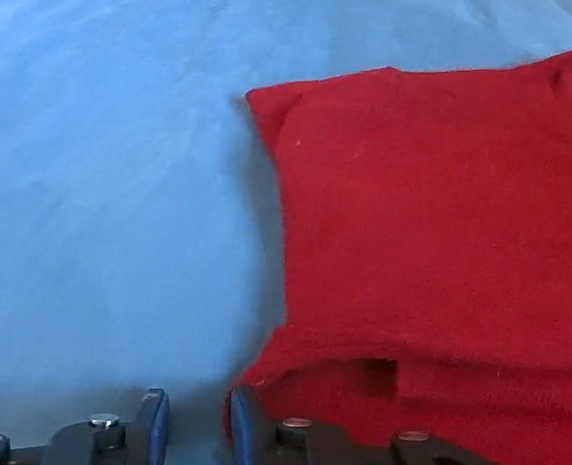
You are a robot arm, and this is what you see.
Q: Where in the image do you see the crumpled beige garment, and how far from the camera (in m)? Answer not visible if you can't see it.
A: not visible
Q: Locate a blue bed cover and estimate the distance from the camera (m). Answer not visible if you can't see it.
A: [61, 107], 0.25 metres
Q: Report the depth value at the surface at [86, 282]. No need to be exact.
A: 0.18 metres
